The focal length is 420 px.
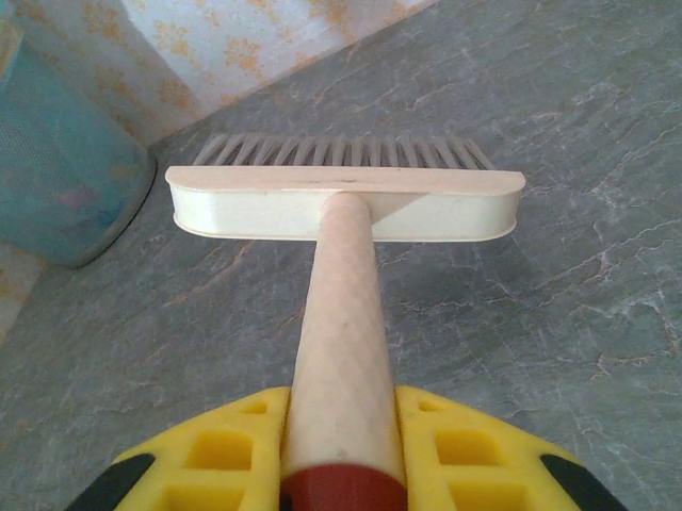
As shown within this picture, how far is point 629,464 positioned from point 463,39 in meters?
0.355

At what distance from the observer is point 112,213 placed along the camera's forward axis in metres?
0.544

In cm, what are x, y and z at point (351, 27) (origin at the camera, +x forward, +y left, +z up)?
(51.2, -0.7, 27.9)

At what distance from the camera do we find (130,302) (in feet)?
1.497

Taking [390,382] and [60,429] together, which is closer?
[390,382]

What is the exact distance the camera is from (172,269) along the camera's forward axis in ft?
1.462

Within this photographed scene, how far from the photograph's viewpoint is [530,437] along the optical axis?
7.2 cm

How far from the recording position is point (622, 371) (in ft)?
0.633

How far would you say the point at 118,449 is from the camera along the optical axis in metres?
0.347

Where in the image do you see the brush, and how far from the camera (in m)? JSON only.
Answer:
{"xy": [343, 203], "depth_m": 0.159}

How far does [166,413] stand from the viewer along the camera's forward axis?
1.112 ft

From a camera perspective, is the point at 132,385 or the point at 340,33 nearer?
the point at 132,385

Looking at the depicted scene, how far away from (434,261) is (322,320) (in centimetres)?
18.9

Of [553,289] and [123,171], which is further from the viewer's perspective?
[123,171]

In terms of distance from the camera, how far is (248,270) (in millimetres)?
376

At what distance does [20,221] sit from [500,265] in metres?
0.539

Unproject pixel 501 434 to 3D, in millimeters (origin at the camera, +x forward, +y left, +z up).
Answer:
(72, -27, -32)

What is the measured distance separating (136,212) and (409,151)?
0.480 m
